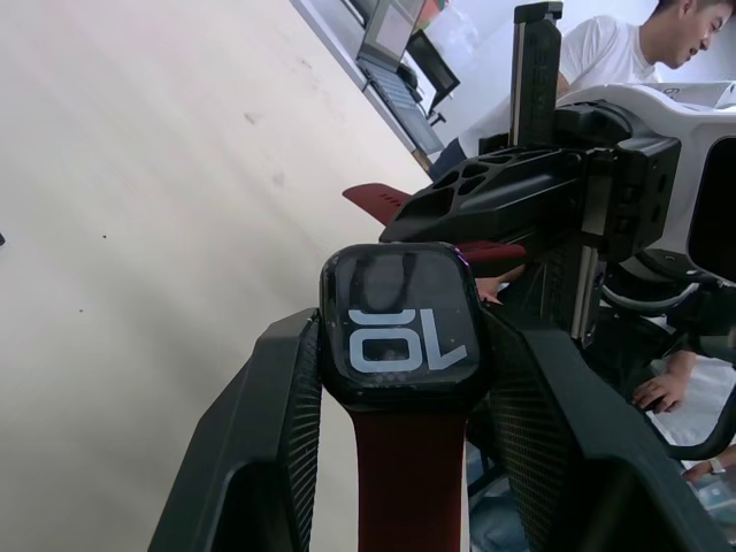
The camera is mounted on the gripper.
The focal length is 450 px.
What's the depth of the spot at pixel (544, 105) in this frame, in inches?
~5.5 inches
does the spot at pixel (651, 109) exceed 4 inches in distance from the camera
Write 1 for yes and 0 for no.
1
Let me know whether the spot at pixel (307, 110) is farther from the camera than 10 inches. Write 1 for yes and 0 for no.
1
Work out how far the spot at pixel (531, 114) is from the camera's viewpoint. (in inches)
~5.5 inches
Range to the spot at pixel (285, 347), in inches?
~3.1 inches
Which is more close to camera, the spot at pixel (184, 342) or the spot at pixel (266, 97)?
The spot at pixel (184, 342)
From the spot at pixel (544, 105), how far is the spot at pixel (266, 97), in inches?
~11.1 inches
